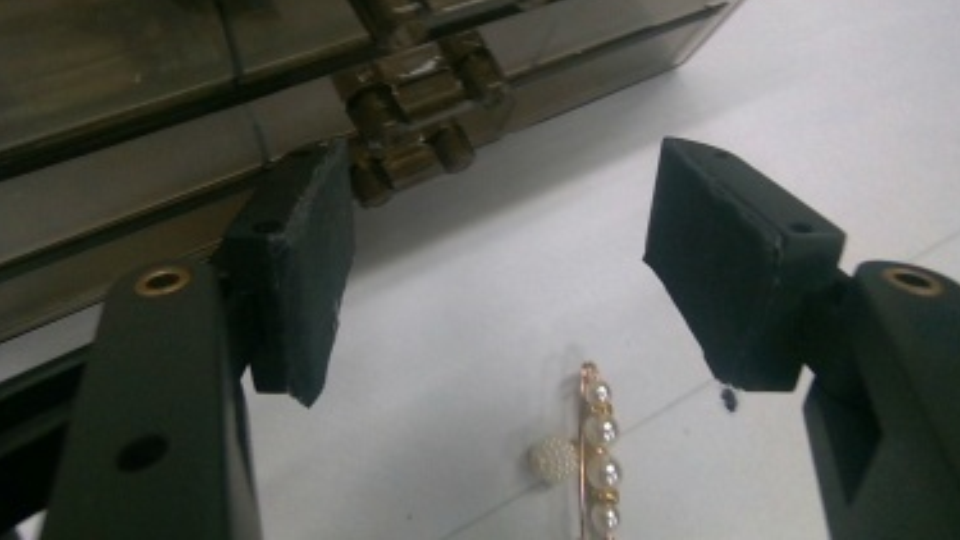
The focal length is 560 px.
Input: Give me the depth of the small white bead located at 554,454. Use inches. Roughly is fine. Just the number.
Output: 6
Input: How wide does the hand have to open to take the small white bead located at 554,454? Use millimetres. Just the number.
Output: 12
